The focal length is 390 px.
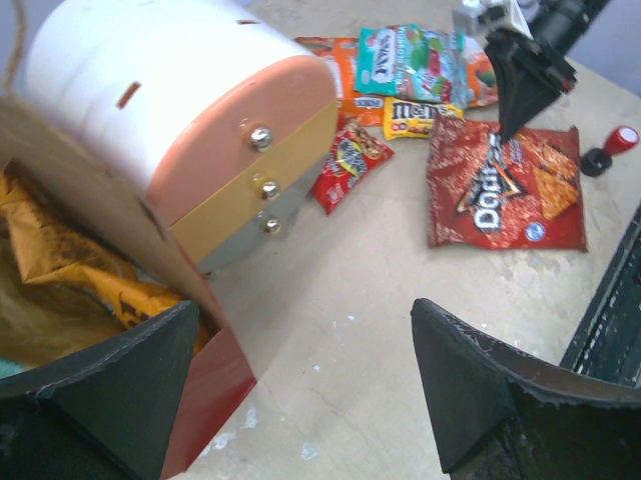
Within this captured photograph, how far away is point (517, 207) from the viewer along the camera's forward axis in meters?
0.521

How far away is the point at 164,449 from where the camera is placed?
115 millimetres

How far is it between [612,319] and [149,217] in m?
0.552

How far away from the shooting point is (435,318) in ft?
0.398

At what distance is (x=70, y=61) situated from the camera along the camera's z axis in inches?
11.54

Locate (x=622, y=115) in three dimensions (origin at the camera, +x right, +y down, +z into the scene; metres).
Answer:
(0.498, -0.215, 0.646)

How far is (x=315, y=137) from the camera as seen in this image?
0.398 meters

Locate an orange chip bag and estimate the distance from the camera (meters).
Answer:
[60, 266], 0.337 meters

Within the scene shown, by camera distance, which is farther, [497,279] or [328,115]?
[497,279]

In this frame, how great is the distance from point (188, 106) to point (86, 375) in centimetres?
22.6

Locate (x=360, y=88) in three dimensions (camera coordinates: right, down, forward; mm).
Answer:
(51, -228, 571)

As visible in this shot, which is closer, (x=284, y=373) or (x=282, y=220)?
(x=284, y=373)

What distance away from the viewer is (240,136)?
0.300m

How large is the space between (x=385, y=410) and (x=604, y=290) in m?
0.338

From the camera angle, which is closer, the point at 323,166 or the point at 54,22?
the point at 54,22

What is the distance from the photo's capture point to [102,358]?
0.088 m

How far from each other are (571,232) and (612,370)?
0.177 m

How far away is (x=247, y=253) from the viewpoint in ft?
1.609
